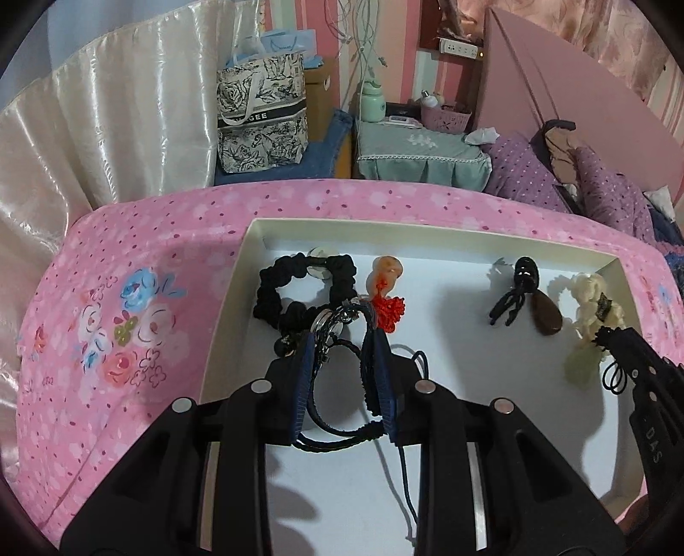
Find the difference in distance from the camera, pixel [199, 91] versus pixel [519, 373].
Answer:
Roughly 22.9 centimetres.
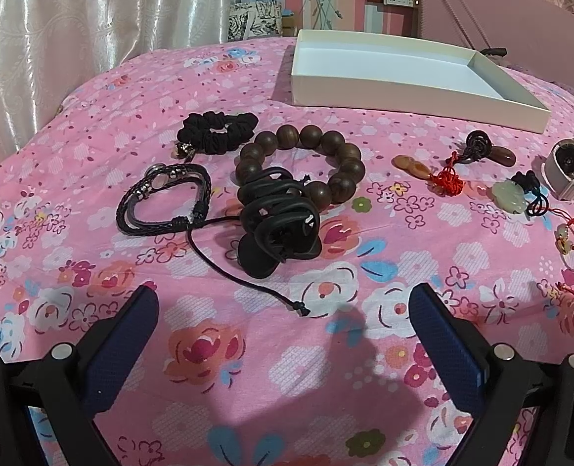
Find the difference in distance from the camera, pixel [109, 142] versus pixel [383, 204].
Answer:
Roughly 4.8 centimetres.
